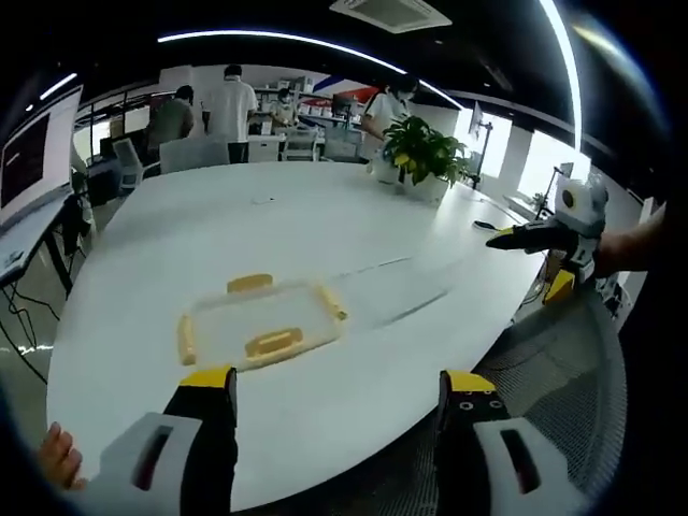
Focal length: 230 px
1. distance the potted plant seen at <424, 155> and the white table seen at <323, 214>
[mm] A rough figure will do. Write numbers in words.
four hundred seventy-two millimetres
2. How far back from the lens is the potted plant seen at <424, 155>? [mm] A rough figure will do. Write numbers in words.
seven hundred twenty millimetres
3. What depth does the camera see the surface at <209, 152> at? [mm] A rough figure will do. Write numbers in words.
one thousand one hundred thirty-seven millimetres
